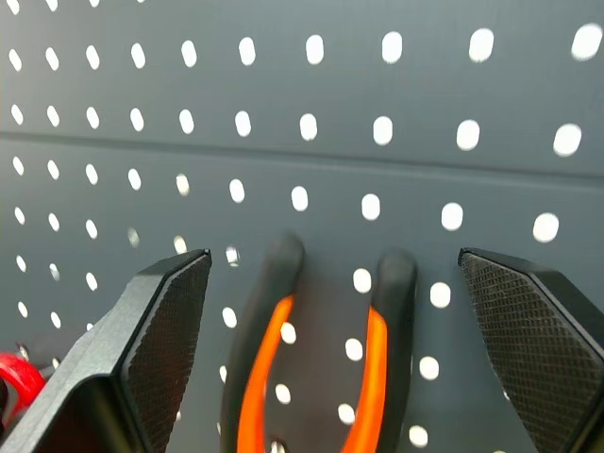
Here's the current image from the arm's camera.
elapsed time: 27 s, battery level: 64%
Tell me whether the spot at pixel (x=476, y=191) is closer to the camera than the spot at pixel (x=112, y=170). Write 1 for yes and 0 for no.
1
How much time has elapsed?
27 seconds have elapsed.
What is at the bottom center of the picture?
It's a pair of orange-and-black tool handles, probably pliers.
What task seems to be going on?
The gripper seems to be taking a hand tool from a pegboard or hanging it there.
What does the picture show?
A gripper's two dark textured fingers are on either side of a tool with orange-and-black handles, in front of a dark gray pegboard, with a red object at the left edge.
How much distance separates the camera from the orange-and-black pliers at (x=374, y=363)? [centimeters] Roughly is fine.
10 centimetres.
